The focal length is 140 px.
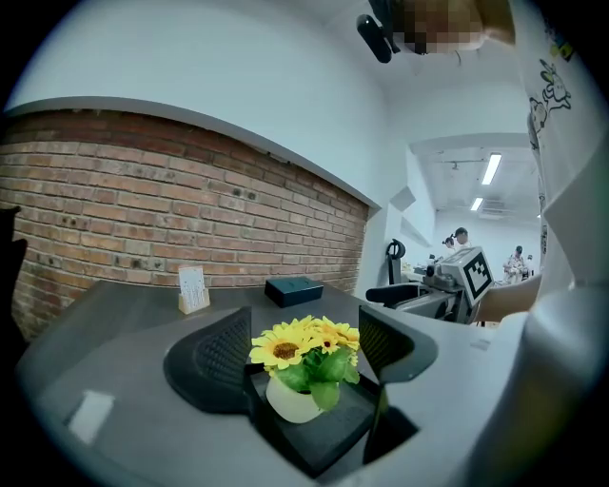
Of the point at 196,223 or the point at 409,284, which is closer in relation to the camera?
the point at 409,284

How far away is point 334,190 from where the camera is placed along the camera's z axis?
955 millimetres

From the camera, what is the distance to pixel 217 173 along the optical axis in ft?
1.676

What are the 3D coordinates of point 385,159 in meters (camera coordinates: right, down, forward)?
(0.742, -0.764, 1.140)

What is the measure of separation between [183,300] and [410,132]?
1.960 metres

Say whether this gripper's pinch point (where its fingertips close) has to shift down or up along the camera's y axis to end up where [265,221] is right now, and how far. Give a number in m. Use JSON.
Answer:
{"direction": "up", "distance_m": 0.149}

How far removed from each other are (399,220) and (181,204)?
168.5 cm

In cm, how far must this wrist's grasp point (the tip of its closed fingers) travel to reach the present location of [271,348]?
11.4

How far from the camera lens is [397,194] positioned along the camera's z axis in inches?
42.42

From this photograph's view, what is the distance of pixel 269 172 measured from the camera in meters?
0.656

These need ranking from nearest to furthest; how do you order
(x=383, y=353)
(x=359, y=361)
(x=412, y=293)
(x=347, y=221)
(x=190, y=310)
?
(x=383, y=353) < (x=412, y=293) < (x=359, y=361) < (x=190, y=310) < (x=347, y=221)

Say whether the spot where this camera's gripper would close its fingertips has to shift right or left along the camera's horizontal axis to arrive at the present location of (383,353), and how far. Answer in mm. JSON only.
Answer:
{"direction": "right", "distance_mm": 31}

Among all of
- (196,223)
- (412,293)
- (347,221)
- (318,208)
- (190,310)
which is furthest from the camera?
(347,221)

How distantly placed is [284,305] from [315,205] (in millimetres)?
593

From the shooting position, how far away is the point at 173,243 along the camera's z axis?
441mm

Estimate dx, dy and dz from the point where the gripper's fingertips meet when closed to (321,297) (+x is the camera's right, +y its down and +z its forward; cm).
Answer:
(6.5, 23.0, 57.8)

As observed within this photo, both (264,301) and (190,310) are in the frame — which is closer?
(190,310)

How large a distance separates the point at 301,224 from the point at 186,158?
638 mm

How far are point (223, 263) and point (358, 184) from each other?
0.928m

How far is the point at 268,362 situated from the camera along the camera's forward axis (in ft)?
0.429

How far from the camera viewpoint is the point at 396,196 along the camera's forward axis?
109.8cm

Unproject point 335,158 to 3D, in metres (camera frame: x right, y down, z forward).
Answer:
(0.163, -0.467, 0.741)

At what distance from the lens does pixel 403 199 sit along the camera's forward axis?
1160mm

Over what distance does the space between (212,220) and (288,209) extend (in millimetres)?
378

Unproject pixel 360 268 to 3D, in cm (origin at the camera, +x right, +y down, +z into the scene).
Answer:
(50.5, 26.4, 129.3)

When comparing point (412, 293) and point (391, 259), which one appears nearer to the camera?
point (412, 293)

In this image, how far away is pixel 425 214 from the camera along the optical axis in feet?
9.287
